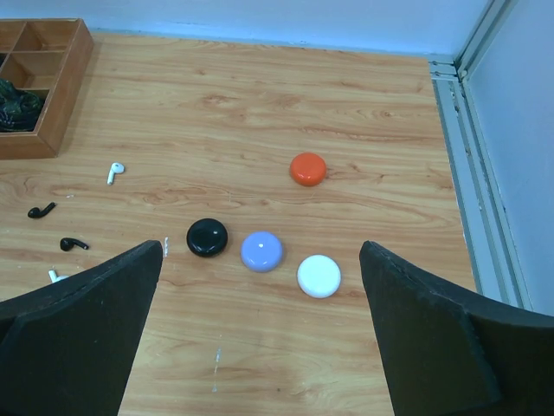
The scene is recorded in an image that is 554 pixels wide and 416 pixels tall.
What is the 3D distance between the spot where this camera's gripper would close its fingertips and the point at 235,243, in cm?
27.6

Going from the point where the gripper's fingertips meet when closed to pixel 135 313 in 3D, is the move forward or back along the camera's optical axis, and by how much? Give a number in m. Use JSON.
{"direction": "back", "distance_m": 0.025}

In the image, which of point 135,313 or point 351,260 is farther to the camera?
point 351,260

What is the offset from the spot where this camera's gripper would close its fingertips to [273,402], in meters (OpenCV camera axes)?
(0.006, 0.177, 0.186)

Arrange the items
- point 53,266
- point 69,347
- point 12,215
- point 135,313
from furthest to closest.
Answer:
point 12,215
point 53,266
point 135,313
point 69,347

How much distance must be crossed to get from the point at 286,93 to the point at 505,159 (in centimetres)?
35.7

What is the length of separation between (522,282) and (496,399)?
0.46 metres

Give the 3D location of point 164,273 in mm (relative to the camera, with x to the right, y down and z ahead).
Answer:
(-130, 80, 398)

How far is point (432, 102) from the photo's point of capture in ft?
1.82

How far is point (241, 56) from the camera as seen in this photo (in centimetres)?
59.9

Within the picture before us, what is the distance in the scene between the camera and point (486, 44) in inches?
22.85

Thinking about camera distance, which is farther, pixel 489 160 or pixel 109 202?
pixel 489 160

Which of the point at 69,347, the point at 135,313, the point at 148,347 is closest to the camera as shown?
the point at 69,347

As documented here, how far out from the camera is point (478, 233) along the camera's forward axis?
449 mm

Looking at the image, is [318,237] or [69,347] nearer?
[69,347]

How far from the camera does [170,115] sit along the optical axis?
0.52 meters

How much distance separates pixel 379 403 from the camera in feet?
1.10

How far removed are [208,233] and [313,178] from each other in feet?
0.51

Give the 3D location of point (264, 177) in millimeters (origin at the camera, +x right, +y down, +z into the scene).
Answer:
(-14, -40, 471)

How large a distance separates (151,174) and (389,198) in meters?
0.33

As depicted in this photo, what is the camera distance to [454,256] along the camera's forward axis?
418mm

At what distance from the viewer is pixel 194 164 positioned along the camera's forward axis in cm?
47.9

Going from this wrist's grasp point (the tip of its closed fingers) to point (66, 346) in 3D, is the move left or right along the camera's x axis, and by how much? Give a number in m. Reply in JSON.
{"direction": "left", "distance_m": 0.045}

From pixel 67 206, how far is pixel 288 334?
328 millimetres

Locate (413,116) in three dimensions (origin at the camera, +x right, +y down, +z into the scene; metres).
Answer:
(0.222, -0.143, 0.537)

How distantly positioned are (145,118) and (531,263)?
58.2 centimetres

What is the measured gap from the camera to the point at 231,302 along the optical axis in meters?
0.38
